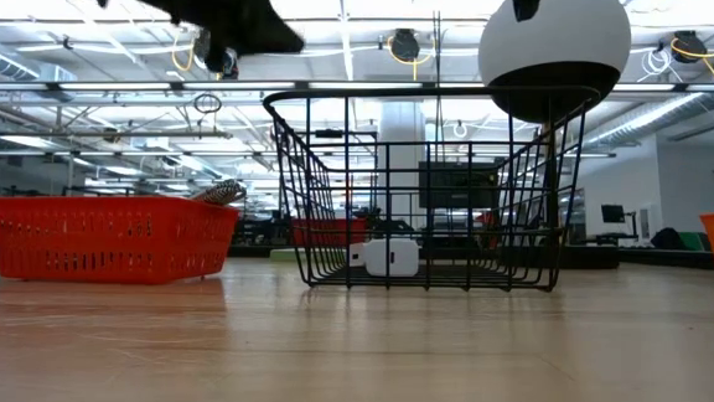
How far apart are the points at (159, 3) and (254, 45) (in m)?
0.101
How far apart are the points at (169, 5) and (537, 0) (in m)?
0.358
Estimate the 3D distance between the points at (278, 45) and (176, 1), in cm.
11.4
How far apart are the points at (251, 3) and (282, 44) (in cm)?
9.1
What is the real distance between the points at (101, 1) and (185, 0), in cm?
7.8
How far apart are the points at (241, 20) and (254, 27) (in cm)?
5.3
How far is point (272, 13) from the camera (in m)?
0.452
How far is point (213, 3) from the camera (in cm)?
41.4
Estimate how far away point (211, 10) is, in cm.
41.7
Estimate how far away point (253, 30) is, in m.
0.429
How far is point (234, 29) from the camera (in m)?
0.462
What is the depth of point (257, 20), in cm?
41.8
